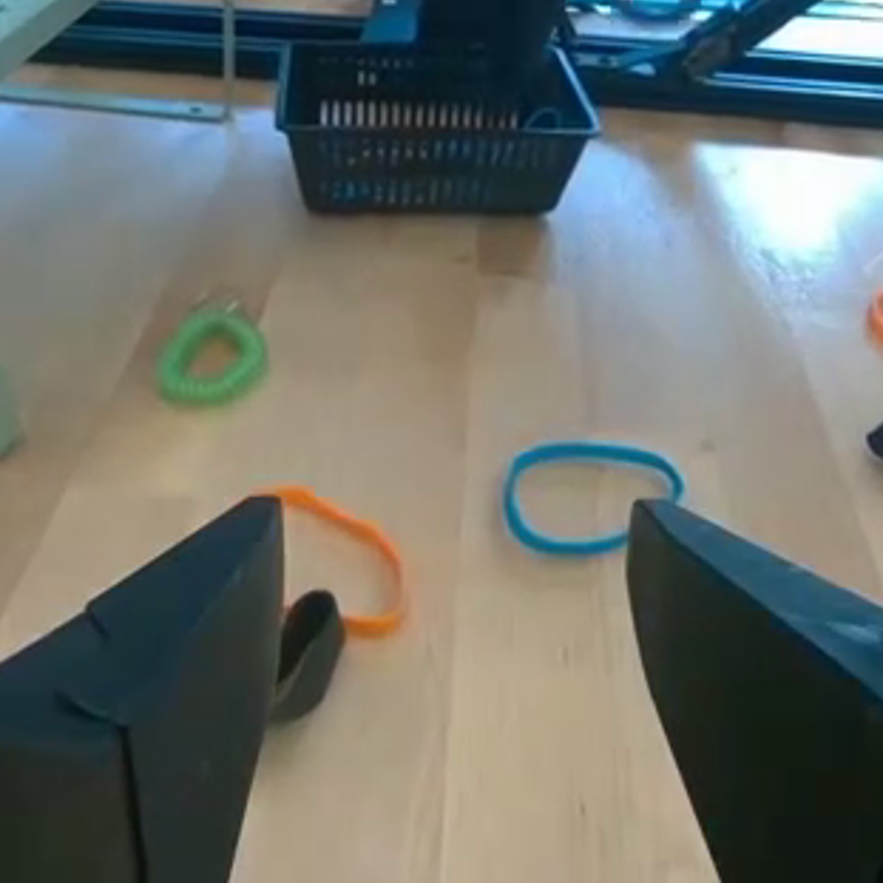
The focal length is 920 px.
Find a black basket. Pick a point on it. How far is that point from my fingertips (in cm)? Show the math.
Where the fingertips would meet: at (454, 542), depth: about 11.0 cm
Black basket: at (421, 140), depth: about 43.6 cm
Forward = object depth - fingertip depth = 43.6 - 11.0 = 32.6 cm
Right of the fingertips: about 1.5 cm
Down from the fingertips: about -13.3 cm
Straight-line distance = sqrt(forward^2 + right^2 + down^2) = sqrt(32.6^2 + 1.5^2 + (-13.3)^2) = 35.2 cm
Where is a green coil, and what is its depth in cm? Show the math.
Location: (211, 325)
Opposite edges: (160, 356), (265, 356)
Size in pixels = 265 - 160 = 105 px
Actual size: about 4.3 cm
Distance from the camera = focal length * actual size / size in pixels = 920 * 4.3 / 105 = 37.7 cm
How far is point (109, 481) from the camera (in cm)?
32.8
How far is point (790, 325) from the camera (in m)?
0.413
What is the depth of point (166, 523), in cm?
31.4
